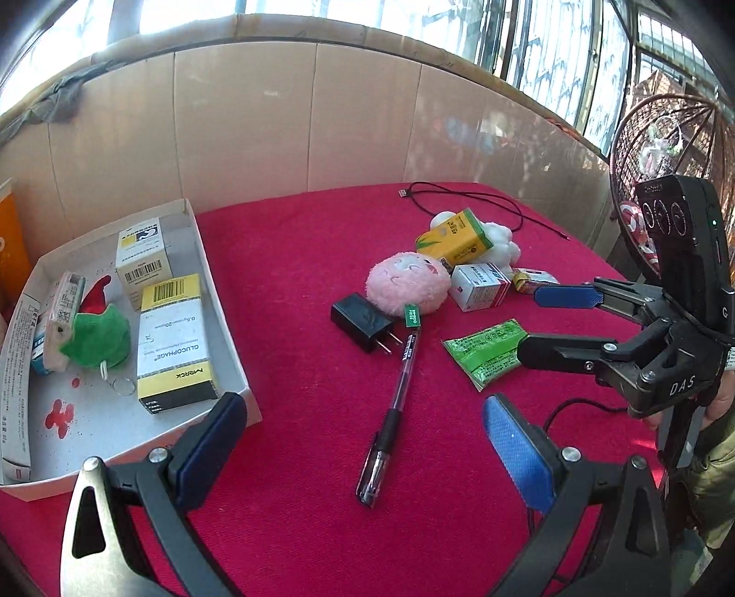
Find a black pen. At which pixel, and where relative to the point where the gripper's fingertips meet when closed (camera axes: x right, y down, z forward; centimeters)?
[395,409], offset (2.0, 2.7, 4.0)

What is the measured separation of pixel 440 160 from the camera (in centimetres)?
51.7

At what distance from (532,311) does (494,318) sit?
0.059 metres

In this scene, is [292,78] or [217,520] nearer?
[217,520]

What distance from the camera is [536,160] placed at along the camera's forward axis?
690 mm

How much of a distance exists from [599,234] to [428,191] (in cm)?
170.7

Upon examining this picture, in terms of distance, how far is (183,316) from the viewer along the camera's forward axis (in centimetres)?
18.1

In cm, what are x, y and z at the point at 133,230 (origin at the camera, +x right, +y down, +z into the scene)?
(-23.4, -8.2, 20.8)

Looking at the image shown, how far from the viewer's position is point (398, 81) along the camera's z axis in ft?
1.179

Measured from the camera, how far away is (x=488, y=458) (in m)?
0.156

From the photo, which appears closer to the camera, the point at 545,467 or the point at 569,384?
the point at 545,467

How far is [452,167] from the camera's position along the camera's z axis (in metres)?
0.549

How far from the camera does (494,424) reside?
3.82 inches

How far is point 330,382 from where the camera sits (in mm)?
189

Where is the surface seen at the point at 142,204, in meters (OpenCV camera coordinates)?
(-0.309, -0.149, 0.284)

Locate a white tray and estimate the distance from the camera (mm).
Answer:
[221, 317], 172 mm

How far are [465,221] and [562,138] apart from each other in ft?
3.040

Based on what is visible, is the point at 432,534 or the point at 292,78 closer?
the point at 432,534

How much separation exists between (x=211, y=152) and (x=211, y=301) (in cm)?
23.8
